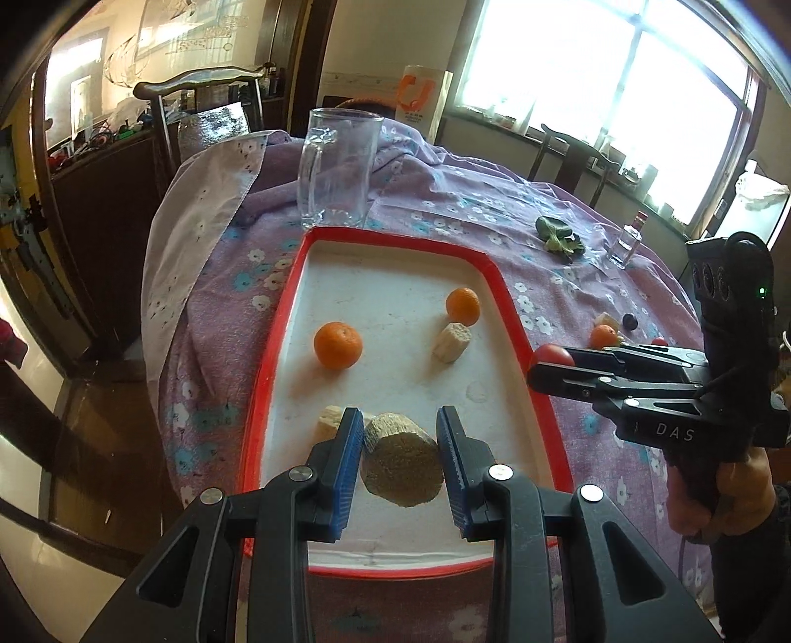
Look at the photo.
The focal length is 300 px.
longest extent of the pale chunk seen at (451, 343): 0.036m
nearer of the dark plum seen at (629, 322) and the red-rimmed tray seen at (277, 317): The red-rimmed tray
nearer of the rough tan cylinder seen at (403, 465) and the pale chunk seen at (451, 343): The rough tan cylinder
